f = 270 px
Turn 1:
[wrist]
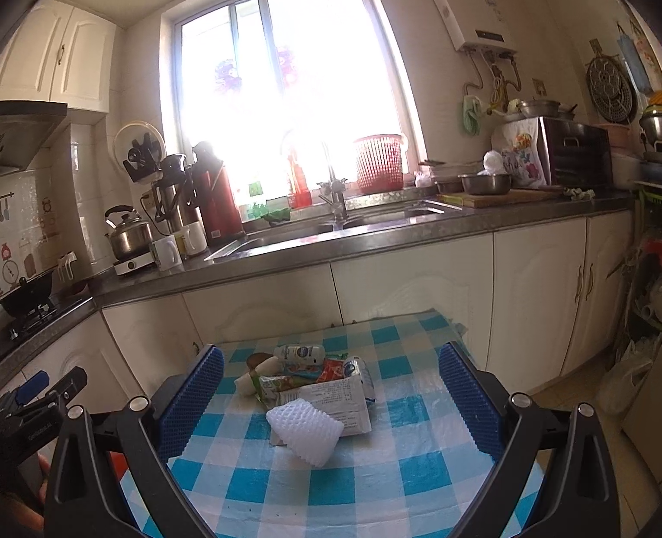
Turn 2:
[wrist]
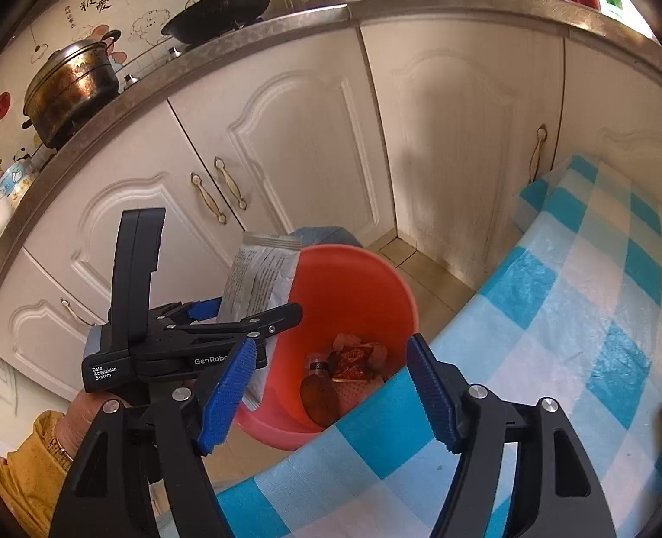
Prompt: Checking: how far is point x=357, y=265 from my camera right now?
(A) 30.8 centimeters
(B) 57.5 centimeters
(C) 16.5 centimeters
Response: (A) 30.8 centimeters

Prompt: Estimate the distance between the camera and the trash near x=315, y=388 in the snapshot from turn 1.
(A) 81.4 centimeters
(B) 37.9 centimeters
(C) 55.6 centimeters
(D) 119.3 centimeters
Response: (B) 37.9 centimeters

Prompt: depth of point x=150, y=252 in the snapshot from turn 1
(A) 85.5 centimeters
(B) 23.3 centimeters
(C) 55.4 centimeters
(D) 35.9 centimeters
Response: (A) 85.5 centimeters

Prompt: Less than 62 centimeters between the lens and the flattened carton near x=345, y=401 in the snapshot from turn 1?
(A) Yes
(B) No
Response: (A) Yes

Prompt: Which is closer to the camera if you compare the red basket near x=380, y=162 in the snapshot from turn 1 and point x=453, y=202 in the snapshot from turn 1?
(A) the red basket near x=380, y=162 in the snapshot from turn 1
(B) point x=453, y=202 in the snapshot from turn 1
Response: (B) point x=453, y=202 in the snapshot from turn 1

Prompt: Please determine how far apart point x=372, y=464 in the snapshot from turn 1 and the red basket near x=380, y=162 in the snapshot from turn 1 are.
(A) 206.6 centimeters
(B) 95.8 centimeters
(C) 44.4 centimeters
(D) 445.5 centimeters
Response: (B) 95.8 centimeters

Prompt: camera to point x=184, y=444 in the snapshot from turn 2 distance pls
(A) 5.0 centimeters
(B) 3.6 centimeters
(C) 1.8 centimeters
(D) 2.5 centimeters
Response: (A) 5.0 centimeters

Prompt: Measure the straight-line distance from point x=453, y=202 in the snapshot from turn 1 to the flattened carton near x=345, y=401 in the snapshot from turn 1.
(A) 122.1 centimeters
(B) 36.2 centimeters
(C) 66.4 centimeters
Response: (C) 66.4 centimeters

